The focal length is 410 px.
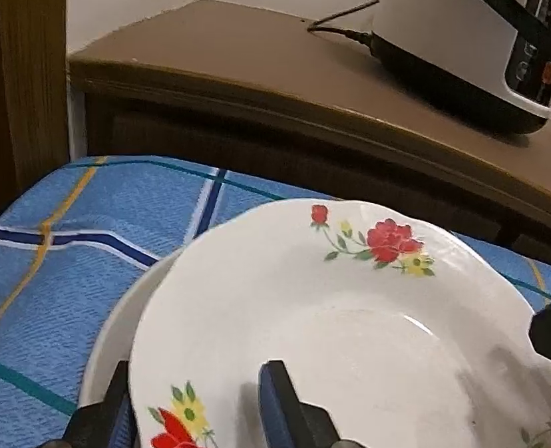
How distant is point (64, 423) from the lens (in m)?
0.109

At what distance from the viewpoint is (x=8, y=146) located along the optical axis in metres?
0.215

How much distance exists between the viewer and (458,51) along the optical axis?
0.303 m

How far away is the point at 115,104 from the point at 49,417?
0.799ft

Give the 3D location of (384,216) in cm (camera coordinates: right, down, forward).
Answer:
(5.1, -0.4, 18.4)

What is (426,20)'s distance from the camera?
312mm

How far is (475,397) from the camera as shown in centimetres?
14.7

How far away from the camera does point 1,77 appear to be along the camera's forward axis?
7.30 inches

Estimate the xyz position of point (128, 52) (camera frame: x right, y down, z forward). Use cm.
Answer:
(-10.7, -13.5, 28.0)

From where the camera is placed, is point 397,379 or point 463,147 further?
point 463,147

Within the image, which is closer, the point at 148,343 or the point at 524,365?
the point at 148,343

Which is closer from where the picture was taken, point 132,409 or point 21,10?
point 132,409

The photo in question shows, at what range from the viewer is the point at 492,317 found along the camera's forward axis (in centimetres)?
16.2

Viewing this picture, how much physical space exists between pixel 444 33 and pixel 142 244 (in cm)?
30.3

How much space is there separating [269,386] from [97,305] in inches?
3.31

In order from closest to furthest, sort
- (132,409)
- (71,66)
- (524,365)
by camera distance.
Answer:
1. (132,409)
2. (524,365)
3. (71,66)

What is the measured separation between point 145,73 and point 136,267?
0.535 ft

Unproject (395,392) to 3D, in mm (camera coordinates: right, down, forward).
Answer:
(49, 63, 143)

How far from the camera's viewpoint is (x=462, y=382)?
0.152 m

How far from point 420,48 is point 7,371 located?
377mm

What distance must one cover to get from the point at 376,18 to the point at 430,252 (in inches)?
11.71

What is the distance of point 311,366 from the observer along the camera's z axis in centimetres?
14.2

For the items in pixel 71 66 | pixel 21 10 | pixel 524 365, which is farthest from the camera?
pixel 71 66
